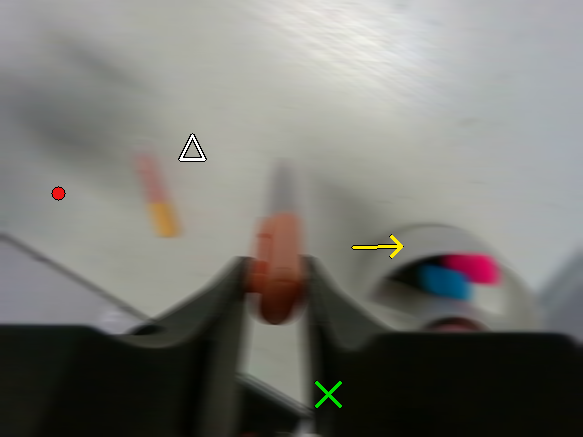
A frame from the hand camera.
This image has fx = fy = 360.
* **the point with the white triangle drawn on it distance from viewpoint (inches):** 15.7
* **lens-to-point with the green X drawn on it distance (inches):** 2.3
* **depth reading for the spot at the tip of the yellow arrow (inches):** 13.4
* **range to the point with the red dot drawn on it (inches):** 17.7
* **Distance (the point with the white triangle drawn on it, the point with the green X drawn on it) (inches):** 14.9
